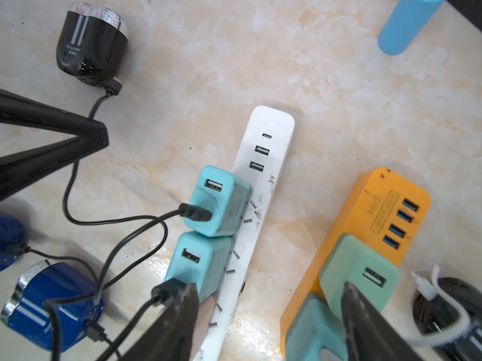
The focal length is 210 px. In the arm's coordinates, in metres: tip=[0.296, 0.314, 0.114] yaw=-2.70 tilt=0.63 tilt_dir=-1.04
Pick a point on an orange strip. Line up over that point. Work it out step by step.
Orange strip: at (366, 220)
Where the gripper would land: (277, 256)
Gap right in the picture ≈ 0.071 m
Gap up in the picture ≈ 0.032 m
Picture right, in the arm's axes = (cos(yaw), sin(yaw)) = (cos(-2.70), sin(-2.70)) = (-0.904, -0.427)
Picture up, in the arm's axes = (-sin(yaw), cos(yaw)) = (0.427, -0.904)
Move = gap right * picture right + gap up * picture up = 0.071 * (-0.904, -0.427) + 0.032 * (0.427, -0.904) = (-0.051, -0.059) m
Goal = tip + move = (0.296, 0.314) + (-0.051, -0.059) = (0.245, 0.255) m
Length of the move = sqrt((-0.051)^2 + (-0.059)^2) = 0.078 m
Lined up before moving (within 0.02 m)? 0.078 >= 0.02, so no
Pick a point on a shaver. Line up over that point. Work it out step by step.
Shaver: at (90, 45)
Where the gripper would land: (277, 256)
Gap right in the picture ≈ -0.176 m
Gap up in the picture ≈ 0.182 m
Picture right, in the arm's axes = (cos(yaw), sin(yaw)) = (cos(-2.70), sin(-2.70)) = (-0.904, -0.427)
Picture up, in the arm's axes = (-sin(yaw), cos(yaw)) = (0.427, -0.904)
Move = gap right * picture right + gap up * picture up = -0.176 * (-0.904, -0.427) + 0.182 * (0.427, -0.904) = (0.237, -0.089) m
Goal = tip + move = (0.296, 0.314) + (0.237, -0.089) = (0.533, 0.225) m
Length of the move = sqrt(0.237^2 + (-0.089)^2) = 0.253 m
Lined up before moving (within 0.02 m)? 0.253 >= 0.02, so no
